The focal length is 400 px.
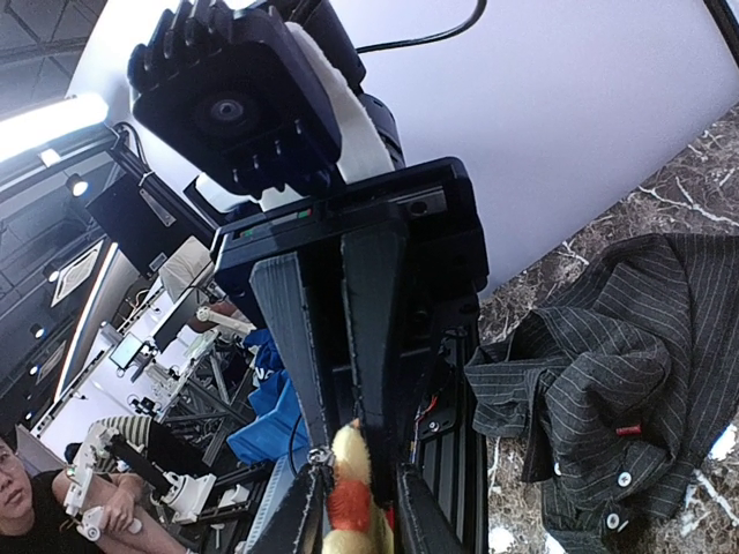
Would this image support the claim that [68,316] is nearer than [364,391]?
No

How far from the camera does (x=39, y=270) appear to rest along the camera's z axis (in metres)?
3.620

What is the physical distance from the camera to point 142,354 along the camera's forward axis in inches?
123.15

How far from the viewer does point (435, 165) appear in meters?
0.131

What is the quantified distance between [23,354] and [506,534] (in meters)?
5.611

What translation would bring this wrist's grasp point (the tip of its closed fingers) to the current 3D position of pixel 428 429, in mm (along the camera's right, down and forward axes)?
(98, 163, 433)

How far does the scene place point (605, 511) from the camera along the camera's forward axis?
0.698 ft

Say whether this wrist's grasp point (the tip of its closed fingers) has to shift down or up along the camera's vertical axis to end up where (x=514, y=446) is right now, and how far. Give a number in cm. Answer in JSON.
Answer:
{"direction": "down", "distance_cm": 14.0}

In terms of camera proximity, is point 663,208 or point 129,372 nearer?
point 663,208

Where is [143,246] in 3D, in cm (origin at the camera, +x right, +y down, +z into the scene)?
(-50.0, -7.3, 82.5)

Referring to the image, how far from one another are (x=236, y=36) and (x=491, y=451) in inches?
18.63

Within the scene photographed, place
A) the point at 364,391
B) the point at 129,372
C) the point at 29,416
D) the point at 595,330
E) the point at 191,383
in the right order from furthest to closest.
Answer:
the point at 29,416
the point at 191,383
the point at 129,372
the point at 595,330
the point at 364,391

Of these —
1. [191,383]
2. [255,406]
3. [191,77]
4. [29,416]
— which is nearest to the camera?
[191,77]

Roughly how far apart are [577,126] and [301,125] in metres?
0.607

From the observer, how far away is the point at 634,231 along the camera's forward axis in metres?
0.471

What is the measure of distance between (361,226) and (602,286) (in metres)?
0.404

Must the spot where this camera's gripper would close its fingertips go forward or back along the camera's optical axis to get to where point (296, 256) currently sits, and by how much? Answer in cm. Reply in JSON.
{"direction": "forward", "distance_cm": 3.0}

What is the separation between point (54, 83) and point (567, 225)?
11.641 ft

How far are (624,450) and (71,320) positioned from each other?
583.2cm

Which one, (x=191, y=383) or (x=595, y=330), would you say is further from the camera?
(x=191, y=383)

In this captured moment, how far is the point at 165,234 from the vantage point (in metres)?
0.859

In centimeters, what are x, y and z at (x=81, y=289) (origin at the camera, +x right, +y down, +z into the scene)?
(-377.9, 15.2, 447.2)

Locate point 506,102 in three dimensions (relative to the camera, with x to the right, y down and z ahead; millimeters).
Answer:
(227, -271, 541)

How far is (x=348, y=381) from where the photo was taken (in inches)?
4.58

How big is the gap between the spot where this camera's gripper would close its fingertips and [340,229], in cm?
7.4

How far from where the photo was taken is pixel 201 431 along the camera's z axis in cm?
335.9

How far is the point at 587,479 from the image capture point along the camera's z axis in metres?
0.244
